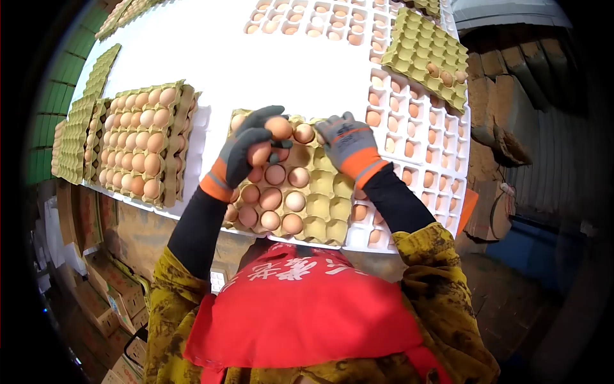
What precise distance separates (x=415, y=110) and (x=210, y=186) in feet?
1.77

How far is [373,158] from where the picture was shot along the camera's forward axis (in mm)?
308

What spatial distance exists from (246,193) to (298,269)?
8.69 inches

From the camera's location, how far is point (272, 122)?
306mm

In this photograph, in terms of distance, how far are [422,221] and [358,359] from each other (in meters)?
0.23

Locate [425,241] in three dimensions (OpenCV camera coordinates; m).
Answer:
(0.150, 0.068, 0.271)

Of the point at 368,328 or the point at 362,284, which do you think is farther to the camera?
the point at 362,284

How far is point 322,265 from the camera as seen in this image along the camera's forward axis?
0.28 m

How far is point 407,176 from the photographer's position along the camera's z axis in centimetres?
50.4

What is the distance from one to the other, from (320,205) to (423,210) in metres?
0.23

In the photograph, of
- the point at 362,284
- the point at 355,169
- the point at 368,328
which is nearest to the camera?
the point at 368,328

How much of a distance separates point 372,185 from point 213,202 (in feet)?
0.84

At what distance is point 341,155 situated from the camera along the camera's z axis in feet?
1.04

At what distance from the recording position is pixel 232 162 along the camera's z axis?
0.858 feet

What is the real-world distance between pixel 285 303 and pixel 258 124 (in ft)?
0.90

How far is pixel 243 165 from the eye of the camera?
283mm

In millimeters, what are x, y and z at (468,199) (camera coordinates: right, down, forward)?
(1324, 19, 1508)

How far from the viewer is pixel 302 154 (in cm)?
42.2

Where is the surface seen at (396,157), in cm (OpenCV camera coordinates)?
(17.3, -9.9, 46.7)

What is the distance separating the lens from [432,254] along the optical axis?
0.878 feet

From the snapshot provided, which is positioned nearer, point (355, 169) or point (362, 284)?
point (362, 284)

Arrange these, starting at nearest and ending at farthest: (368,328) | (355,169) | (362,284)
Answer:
(368,328) < (362,284) < (355,169)
